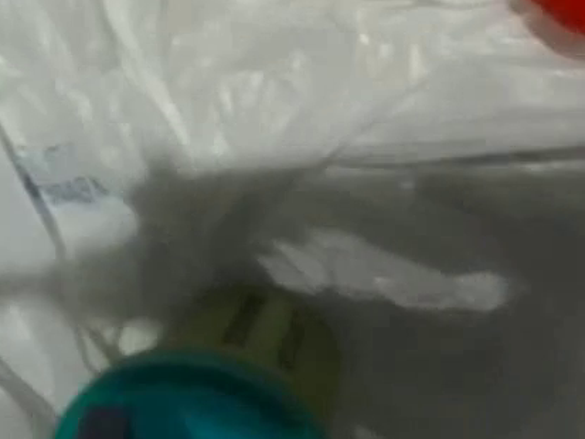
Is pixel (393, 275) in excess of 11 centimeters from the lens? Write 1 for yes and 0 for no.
1
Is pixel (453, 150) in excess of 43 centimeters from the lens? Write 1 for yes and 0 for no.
0
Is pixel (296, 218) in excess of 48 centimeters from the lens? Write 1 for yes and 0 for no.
0
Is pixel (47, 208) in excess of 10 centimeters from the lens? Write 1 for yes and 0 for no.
1
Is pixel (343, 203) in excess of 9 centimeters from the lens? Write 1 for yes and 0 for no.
1
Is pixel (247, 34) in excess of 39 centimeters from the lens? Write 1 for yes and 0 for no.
0
